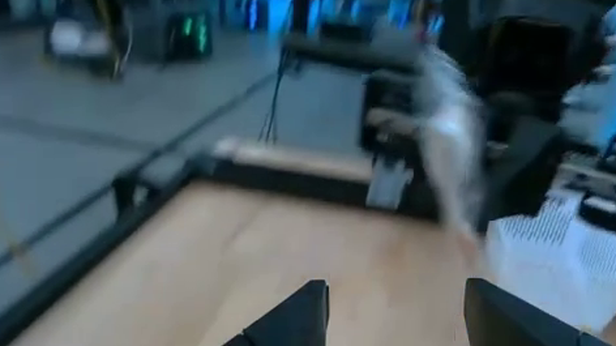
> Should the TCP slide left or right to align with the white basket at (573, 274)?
right
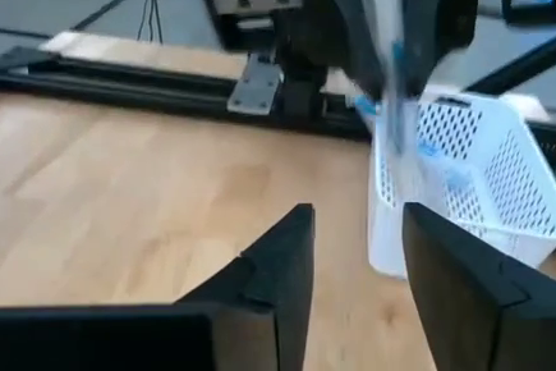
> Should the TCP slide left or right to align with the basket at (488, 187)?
right
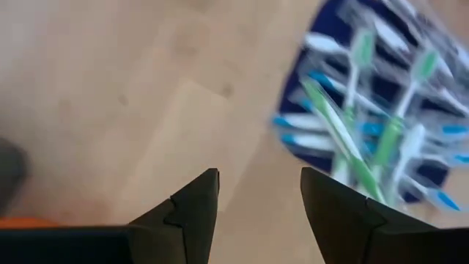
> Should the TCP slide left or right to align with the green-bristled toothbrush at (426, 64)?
right
